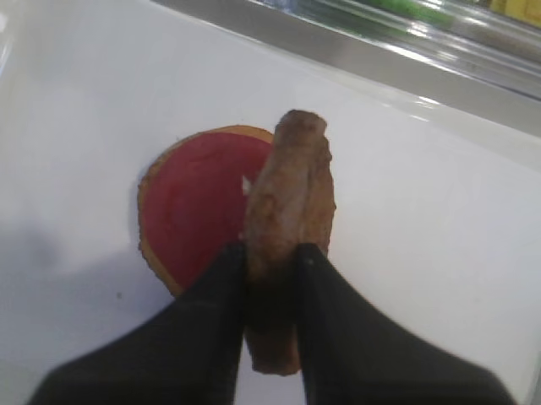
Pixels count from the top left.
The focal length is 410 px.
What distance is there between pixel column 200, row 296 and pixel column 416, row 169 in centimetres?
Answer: 17.7 centimetres
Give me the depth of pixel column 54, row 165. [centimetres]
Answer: 21.1 centimetres
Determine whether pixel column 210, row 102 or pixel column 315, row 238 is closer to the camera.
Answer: Pixel column 315, row 238
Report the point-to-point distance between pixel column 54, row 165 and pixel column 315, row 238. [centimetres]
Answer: 15.1 centimetres
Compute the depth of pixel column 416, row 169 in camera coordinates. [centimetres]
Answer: 23.1 centimetres
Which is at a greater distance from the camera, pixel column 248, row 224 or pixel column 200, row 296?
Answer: Pixel column 248, row 224
